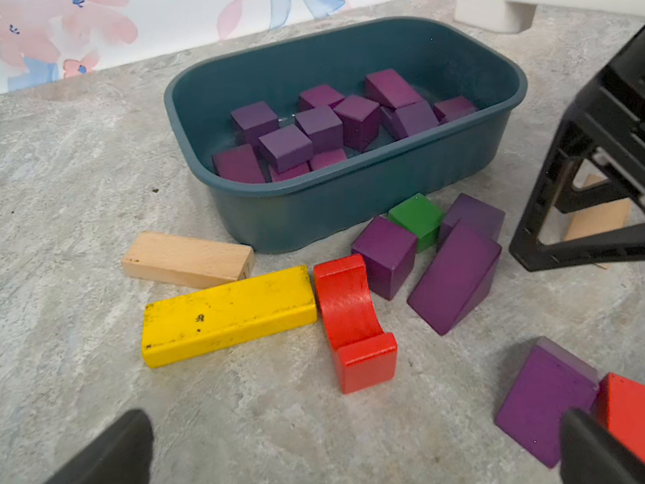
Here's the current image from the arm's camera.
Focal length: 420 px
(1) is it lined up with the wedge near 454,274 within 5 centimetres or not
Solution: Nope.
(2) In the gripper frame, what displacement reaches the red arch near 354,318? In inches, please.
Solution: Left by 0.1 inches, down by 2.9 inches, forward by 4.3 inches.
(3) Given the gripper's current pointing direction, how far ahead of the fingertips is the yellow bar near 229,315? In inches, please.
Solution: 4.3 inches.
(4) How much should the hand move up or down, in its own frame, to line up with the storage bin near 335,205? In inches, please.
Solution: Down by 1.5 inches.
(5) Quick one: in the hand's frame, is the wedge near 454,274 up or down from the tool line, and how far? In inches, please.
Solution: Down by 2.3 inches.
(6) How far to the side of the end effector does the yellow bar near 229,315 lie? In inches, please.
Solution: Left by 2.7 inches.
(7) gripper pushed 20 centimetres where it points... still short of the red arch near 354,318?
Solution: Nope.
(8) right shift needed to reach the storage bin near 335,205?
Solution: Nope.
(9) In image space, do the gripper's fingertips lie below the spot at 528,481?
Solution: Nope.
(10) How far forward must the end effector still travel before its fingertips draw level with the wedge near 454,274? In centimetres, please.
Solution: 12.5 centimetres.
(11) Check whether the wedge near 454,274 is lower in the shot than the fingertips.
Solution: Nope.
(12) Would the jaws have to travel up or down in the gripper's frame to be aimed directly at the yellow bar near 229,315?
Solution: Down.
